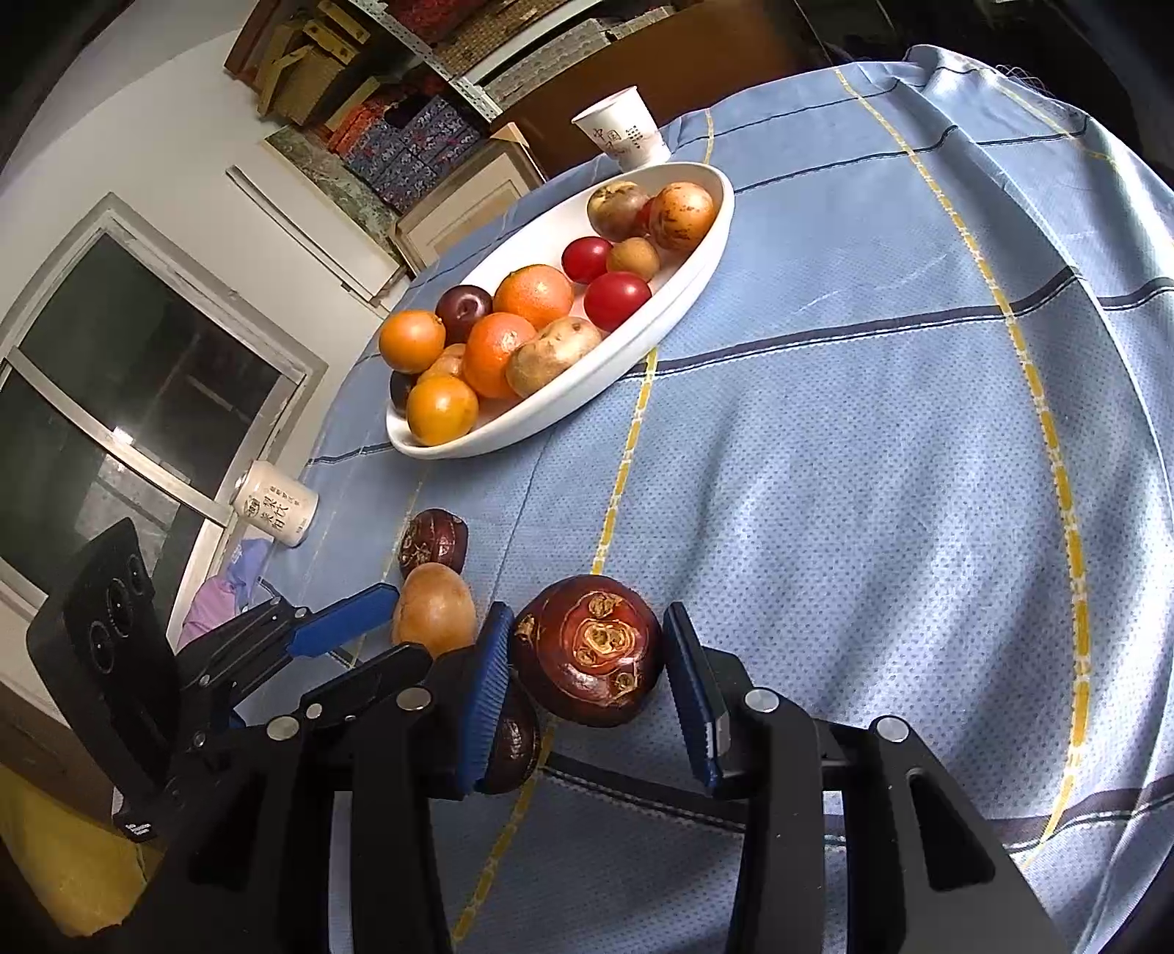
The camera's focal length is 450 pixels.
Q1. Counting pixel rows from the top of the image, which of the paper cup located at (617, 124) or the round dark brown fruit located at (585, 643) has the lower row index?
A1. the paper cup

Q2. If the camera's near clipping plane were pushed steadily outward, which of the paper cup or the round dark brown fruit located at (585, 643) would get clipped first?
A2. the round dark brown fruit

